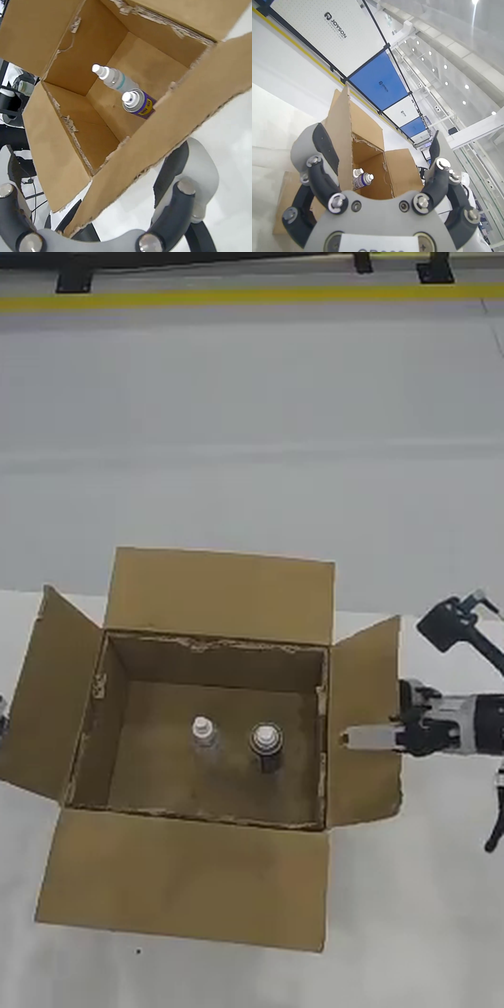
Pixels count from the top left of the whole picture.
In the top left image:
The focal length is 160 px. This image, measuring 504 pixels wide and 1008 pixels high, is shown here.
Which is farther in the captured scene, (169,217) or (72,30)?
(72,30)

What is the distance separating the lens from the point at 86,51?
0.408 meters

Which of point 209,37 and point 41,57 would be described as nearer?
point 209,37

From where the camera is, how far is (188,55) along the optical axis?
27.4cm

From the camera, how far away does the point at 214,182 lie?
83mm

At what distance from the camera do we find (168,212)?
70 mm

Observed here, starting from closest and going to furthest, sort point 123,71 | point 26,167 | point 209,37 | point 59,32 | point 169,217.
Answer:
point 169,217 → point 209,37 → point 59,32 → point 123,71 → point 26,167

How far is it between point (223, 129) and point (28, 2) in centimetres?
44.3

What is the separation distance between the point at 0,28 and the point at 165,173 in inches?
16.04

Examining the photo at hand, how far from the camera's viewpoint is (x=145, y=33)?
34.0cm

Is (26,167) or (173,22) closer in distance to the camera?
(173,22)

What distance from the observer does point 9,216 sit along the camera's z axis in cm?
6.2

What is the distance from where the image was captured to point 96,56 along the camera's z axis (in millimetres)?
436

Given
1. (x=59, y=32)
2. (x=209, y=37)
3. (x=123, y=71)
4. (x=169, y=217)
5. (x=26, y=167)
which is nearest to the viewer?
(x=169, y=217)

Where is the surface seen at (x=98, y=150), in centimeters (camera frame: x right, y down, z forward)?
(-5.5, 5.1, 31.4)

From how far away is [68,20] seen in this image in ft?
1.121

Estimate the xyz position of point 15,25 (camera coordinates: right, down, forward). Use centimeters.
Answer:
(-22.9, -21.1, 29.6)

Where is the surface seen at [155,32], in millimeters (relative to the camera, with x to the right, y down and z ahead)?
(50, -161, 288)

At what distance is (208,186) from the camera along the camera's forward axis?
0.082m

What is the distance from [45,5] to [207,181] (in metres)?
0.408

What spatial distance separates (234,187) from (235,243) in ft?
0.292

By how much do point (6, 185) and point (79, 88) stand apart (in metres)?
0.433

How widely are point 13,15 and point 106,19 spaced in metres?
0.207
